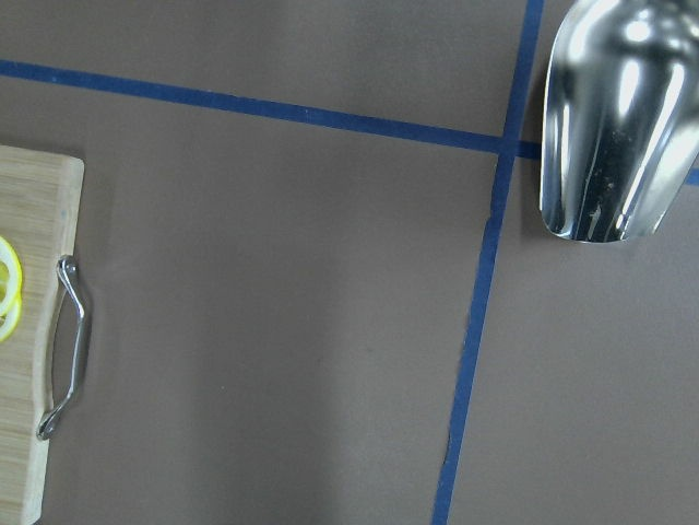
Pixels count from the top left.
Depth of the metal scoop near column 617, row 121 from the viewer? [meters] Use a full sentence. The estimated depth of the metal scoop near column 617, row 121 from the camera is 0.281 meters.
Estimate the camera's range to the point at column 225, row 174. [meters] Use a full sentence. From the look of it, the point at column 225, row 174 is 0.319 meters from the camera.
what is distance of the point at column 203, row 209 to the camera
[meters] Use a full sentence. The point at column 203, row 209 has a depth from the camera of 0.321 meters.
